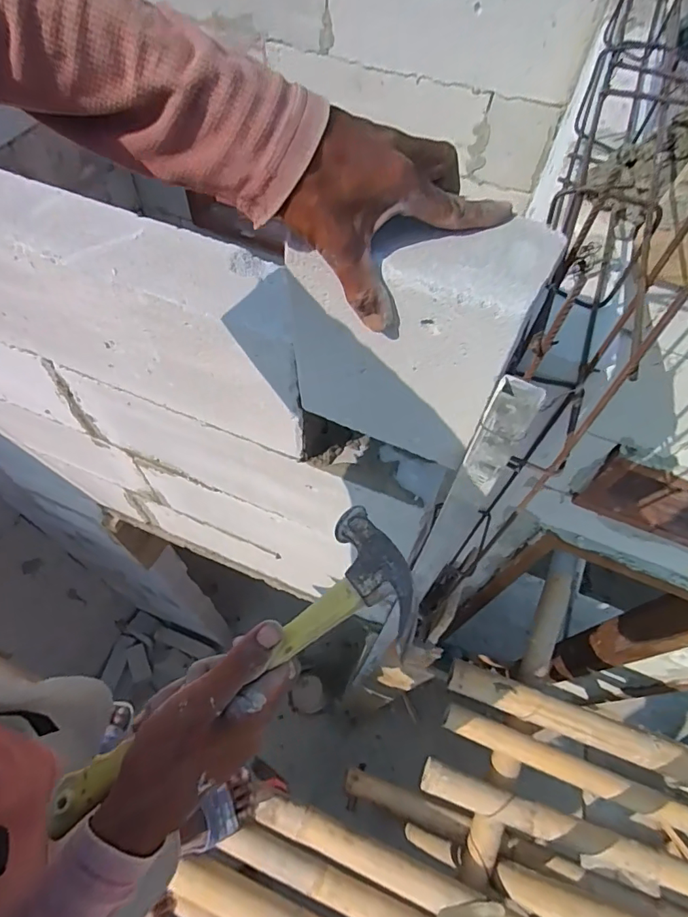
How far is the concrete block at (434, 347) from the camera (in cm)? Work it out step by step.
Opposite edges: (285, 256), (561, 256)
True span across the view ≈ 22.9 cm
Span in pixels = 561 - 285 = 276 px
Focal length ≈ 480 px
Depth = focal length * true span / span in pixels = 480 * 22.9 / 276 = 39.8 cm
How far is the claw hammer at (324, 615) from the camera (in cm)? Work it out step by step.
Opposite edges: (55, 841), (382, 531)
True span across the view ≈ 31.0 cm
Span in pixels = sqrt((382 - 55)^2 + (841 - 531)^2) = 451 px
Depth = focal length * true span / span in pixels = 480 * 31.0 / 451 = 33.0 cm
